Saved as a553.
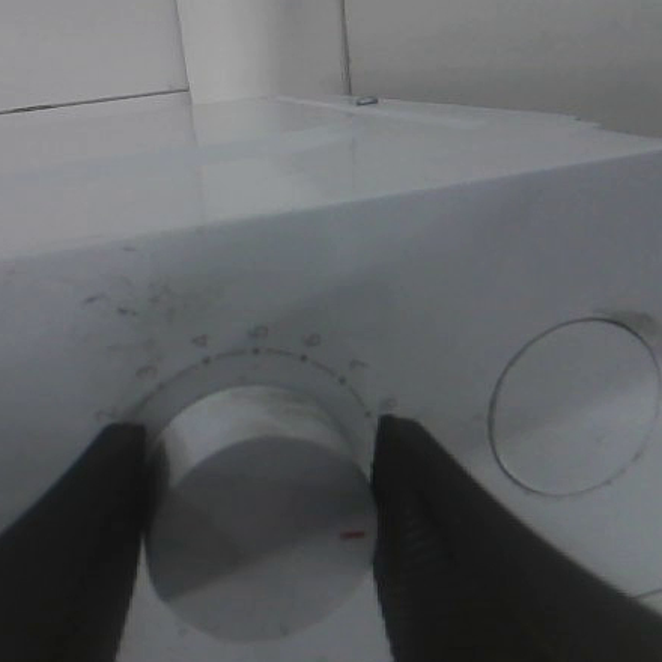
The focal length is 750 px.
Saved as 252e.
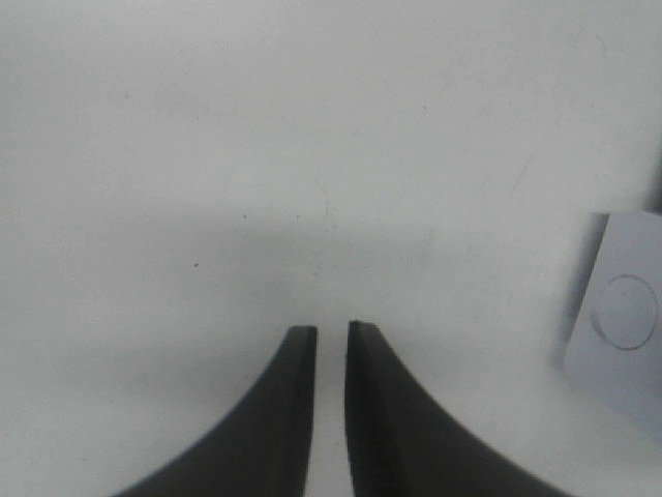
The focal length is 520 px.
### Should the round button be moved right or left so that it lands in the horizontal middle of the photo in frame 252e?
left

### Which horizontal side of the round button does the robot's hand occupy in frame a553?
left

